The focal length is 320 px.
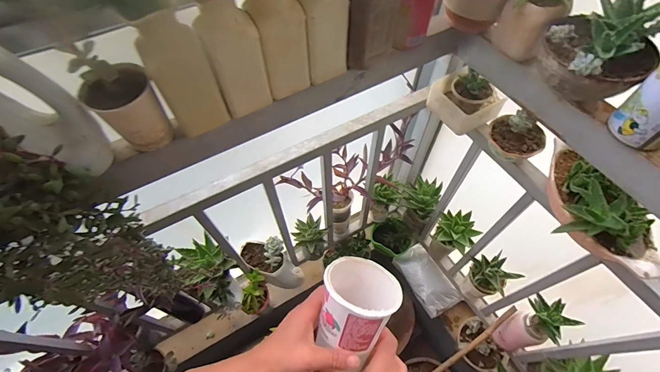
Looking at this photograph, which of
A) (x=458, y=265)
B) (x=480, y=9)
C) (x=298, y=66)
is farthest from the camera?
(x=458, y=265)

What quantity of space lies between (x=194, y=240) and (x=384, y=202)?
0.524 metres

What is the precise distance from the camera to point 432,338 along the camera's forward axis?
1186 mm

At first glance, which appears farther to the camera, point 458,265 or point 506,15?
point 458,265

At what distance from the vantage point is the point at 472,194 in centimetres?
108.7

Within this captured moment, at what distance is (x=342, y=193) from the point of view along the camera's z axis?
2.965 feet

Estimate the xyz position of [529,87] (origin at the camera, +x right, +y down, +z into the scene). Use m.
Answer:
(0.293, -0.144, 0.464)

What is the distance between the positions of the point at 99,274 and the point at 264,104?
1.018ft

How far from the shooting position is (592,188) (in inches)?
17.16

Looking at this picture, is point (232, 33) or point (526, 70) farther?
point (526, 70)

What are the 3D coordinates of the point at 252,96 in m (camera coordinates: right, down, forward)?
(-0.100, -0.115, 0.408)

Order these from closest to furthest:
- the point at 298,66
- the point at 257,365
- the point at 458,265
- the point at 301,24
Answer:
1. the point at 257,365
2. the point at 301,24
3. the point at 298,66
4. the point at 458,265

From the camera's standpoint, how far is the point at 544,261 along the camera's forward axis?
2.403 feet

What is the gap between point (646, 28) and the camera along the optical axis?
0.379 metres

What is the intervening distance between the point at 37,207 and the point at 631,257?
69.9cm

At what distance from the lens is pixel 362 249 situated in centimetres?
101.0

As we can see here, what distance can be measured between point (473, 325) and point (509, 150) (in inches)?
24.19

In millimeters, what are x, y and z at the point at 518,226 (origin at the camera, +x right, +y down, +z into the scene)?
(459, 97, 767)

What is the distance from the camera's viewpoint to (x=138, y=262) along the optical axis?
435 millimetres

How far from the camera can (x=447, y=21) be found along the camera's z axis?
0.505m

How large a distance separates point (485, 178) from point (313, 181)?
628 millimetres

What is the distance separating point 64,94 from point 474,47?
0.563 metres

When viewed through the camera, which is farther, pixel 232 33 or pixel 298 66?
pixel 298 66
